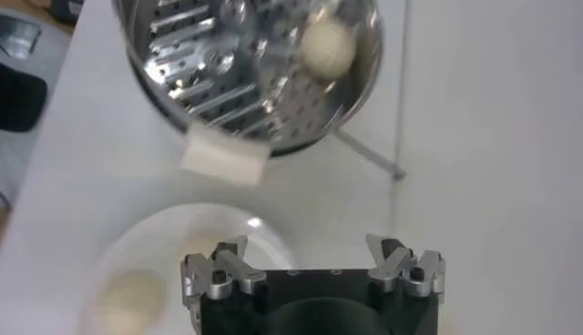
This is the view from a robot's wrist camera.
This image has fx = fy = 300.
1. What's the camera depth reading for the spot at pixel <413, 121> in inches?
25.6 inches
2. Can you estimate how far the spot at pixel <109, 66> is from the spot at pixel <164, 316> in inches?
15.5 inches
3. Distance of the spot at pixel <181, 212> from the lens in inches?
18.3 inches
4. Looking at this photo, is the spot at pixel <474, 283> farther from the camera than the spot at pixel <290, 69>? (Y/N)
Y
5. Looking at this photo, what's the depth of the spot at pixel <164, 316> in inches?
17.4 inches
